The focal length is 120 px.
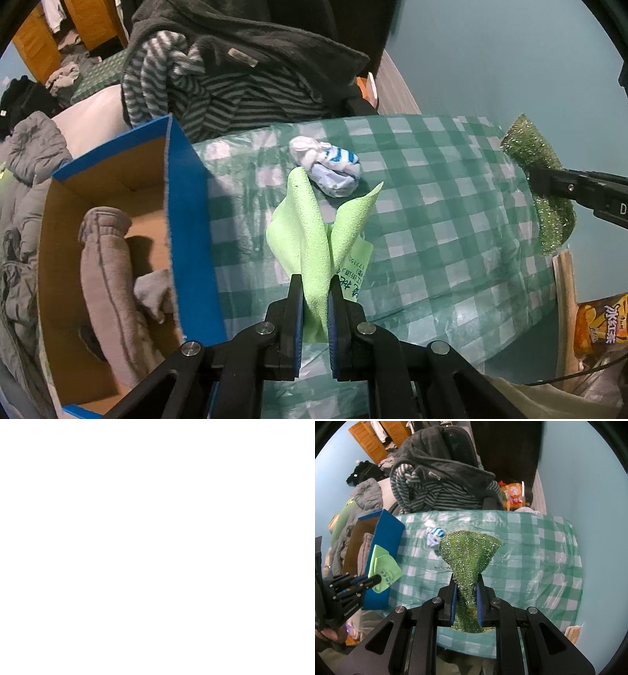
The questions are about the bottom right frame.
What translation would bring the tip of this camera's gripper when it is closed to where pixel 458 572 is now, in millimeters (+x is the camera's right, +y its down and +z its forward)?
(-9, -15, -23)

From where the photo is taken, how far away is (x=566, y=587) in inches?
8.22

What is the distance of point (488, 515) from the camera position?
12.86 inches

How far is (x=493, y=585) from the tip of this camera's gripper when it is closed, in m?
0.155

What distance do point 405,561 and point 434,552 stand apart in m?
0.108

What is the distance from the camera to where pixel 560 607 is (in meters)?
0.197

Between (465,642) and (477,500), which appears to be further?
(477,500)

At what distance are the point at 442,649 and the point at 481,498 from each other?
1.778 feet

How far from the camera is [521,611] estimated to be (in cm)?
6.8

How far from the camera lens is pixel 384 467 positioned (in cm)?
134.5

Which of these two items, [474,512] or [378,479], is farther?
[378,479]

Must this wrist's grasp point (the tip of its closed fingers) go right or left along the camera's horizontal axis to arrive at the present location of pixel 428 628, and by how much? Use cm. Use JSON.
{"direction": "left", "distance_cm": 2.1}

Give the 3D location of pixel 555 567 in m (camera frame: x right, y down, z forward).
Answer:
(0.220, 0.049, 0.235)

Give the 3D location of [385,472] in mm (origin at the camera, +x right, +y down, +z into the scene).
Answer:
(-1393, -1298, 1425)

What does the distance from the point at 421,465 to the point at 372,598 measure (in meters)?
0.527

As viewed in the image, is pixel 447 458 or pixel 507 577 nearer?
pixel 507 577

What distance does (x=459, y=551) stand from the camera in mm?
111

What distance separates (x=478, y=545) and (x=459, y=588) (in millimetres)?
43

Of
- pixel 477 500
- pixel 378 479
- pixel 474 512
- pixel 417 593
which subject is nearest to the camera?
pixel 417 593

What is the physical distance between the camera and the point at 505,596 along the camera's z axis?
24.7cm

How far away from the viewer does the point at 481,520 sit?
0.327 m

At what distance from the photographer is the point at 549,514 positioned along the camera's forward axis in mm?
535

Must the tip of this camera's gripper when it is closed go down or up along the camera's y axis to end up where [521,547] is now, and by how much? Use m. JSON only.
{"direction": "up", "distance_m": 0.039}

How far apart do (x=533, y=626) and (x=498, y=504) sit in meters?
0.493

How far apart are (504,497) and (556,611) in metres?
0.798

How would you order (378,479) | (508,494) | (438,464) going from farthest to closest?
(378,479), (508,494), (438,464)

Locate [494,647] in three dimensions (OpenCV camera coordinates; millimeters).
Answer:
(66, 236, 206)
